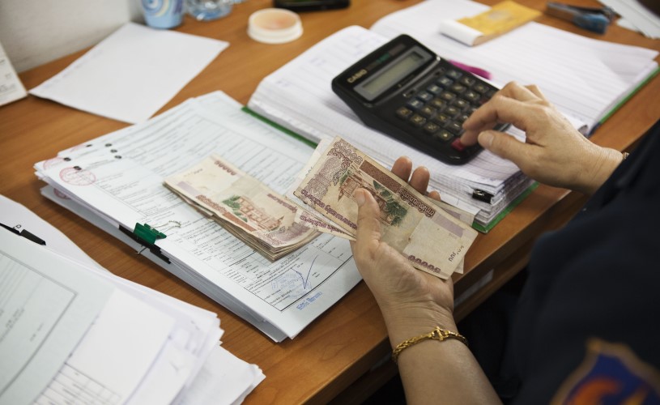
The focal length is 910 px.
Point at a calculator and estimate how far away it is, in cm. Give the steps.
Pixel: (415, 97)
Opposite edges: (348, 68), (502, 130)
Span in pixels = sqrt((502 - 348)**2 + (130 - 68)**2) = 166 px
Real span ~ 16.5 cm
Distance = focal length * real span / span in pixels = 910 * 16.5 / 166 = 90.5 cm
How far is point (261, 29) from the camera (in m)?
1.059
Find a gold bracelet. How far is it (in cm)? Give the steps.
Pixel: (427, 336)
Opposite edges: (392, 351), (462, 334)
Span in pixels = sqrt((462 - 392)**2 + (351 - 334)**2) = 72 px
Real span ~ 5.8 cm
Distance = focal length * real span / span in pixels = 910 * 5.8 / 72 = 73.3 cm
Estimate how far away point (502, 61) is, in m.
1.018
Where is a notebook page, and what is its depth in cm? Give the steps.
Pixel: (333, 117)
Opposite edges: (277, 70), (498, 187)
Span in pixels = sqrt((498 - 277)**2 + (187 - 70)**2) = 250 px
Real span ~ 25.3 cm
Distance = focal length * real span / span in pixels = 910 * 25.3 / 250 = 92.1 cm
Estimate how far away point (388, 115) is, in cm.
87.6
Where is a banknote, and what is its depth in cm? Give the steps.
Pixel: (393, 202)
Opposite edges: (311, 164), (463, 256)
Span in pixels = sqrt((463 - 311)**2 + (256 - 164)**2) = 178 px
Real span ~ 15.3 cm
Distance = focal length * real span / span in pixels = 910 * 15.3 / 178 = 78.2 cm
